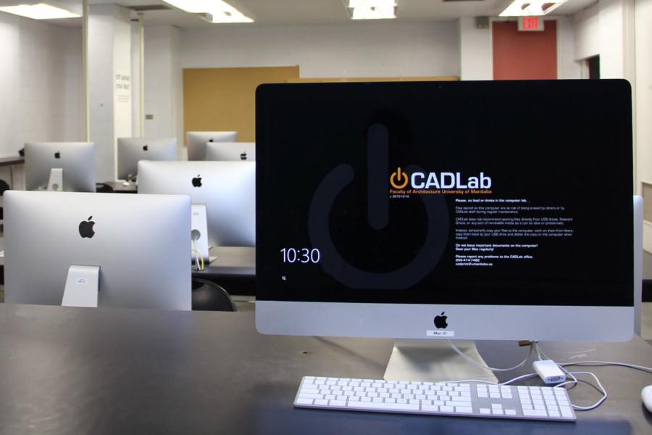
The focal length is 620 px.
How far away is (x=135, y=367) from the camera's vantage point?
1190 millimetres

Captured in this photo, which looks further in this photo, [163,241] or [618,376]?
[163,241]

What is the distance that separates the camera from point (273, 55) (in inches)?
376

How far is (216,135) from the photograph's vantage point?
5.29 meters

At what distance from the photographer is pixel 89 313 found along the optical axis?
1.52m

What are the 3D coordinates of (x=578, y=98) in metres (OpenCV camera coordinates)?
(0.44, -0.21, 1.08)

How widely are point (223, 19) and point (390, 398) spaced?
646cm

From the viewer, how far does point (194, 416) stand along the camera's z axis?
0.98 metres

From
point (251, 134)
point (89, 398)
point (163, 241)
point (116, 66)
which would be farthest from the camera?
point (251, 134)

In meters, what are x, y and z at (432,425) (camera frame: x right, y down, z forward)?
(0.16, 0.32, 0.96)

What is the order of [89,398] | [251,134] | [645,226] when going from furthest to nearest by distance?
[251,134]
[645,226]
[89,398]

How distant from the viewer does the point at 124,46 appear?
808cm

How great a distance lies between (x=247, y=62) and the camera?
31.7 feet

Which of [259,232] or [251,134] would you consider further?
[251,134]

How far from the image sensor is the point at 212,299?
6.70ft

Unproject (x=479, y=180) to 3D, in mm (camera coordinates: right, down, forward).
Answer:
(271, -66, 1099)

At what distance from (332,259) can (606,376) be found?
0.55 meters

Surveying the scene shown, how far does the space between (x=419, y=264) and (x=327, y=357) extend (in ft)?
0.94

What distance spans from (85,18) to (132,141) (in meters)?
2.49

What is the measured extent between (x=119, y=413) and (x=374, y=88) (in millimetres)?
694

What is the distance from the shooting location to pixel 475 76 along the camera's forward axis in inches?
345

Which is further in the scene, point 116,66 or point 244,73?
point 244,73

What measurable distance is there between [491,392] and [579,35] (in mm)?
8549
